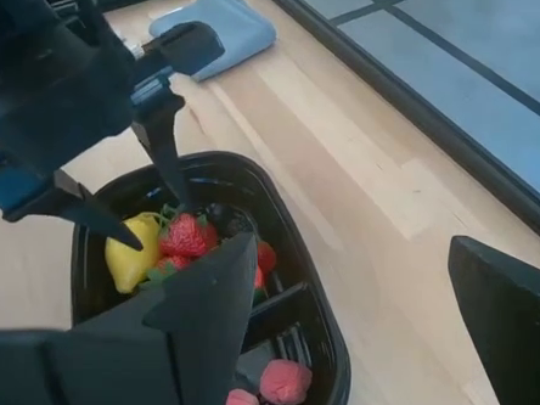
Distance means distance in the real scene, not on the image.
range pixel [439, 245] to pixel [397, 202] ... 0.055 m
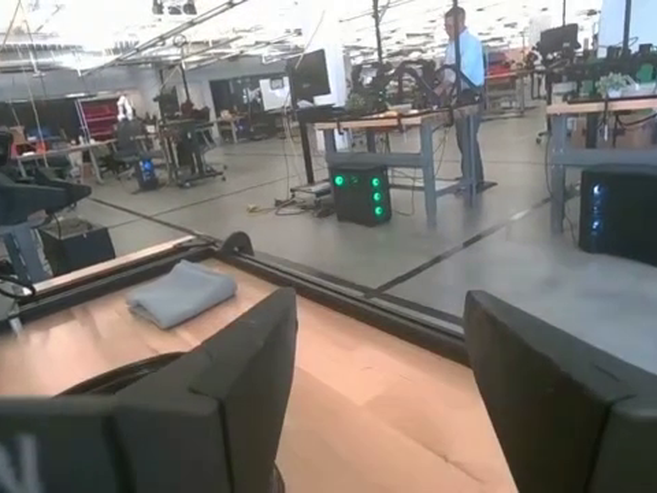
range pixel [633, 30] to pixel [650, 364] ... 2.639 m
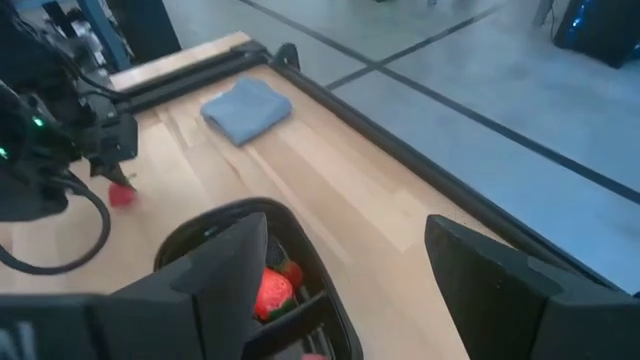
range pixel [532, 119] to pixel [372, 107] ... 0.908 m
